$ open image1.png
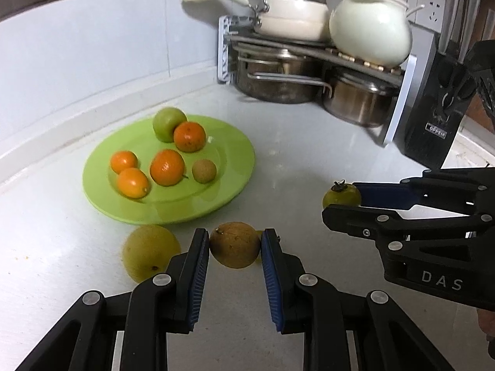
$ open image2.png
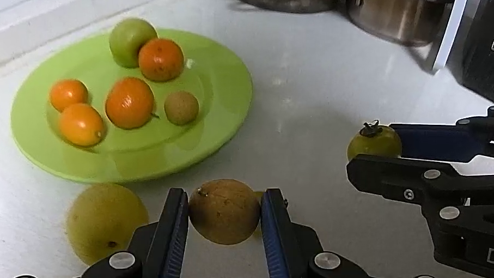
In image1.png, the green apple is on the left.
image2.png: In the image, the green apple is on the left.
